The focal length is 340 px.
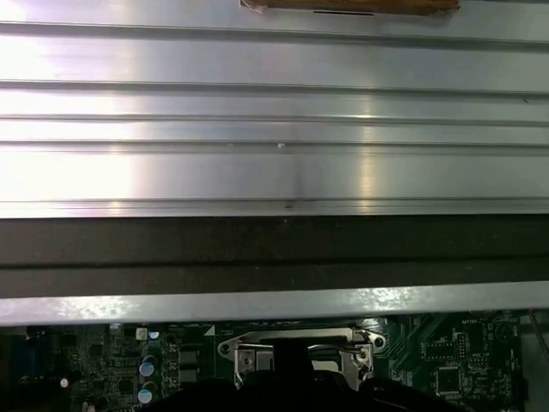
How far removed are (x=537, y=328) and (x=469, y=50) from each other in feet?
0.66

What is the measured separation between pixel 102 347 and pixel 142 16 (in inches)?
8.66

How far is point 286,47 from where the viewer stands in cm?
24.5

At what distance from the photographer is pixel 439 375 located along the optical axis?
0.21 meters

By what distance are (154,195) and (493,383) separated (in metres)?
0.25

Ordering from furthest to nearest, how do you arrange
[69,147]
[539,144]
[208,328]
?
[539,144] → [69,147] → [208,328]

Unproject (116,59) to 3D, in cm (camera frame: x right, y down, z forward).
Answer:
(-10.9, -10.1, 23.5)

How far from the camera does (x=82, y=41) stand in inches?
9.26

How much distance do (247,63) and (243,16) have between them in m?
0.04

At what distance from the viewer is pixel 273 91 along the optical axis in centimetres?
24.3

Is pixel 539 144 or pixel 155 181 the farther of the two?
pixel 539 144

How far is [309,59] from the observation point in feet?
0.81

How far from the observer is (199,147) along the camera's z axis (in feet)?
0.78

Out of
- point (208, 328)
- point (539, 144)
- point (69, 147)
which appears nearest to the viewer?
point (208, 328)

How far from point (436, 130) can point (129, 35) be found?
0.23 metres

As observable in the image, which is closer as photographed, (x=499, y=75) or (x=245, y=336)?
(x=245, y=336)

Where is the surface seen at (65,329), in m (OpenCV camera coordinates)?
(-0.122, 0.072, 0.198)

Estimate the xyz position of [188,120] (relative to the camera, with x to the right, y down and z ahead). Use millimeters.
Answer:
(-59, -59, 238)

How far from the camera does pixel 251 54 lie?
24.3cm

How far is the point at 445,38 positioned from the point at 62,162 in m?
0.29

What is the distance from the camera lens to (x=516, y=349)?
0.716ft

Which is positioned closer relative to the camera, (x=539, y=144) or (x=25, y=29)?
(x=25, y=29)

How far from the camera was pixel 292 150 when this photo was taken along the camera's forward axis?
0.795ft
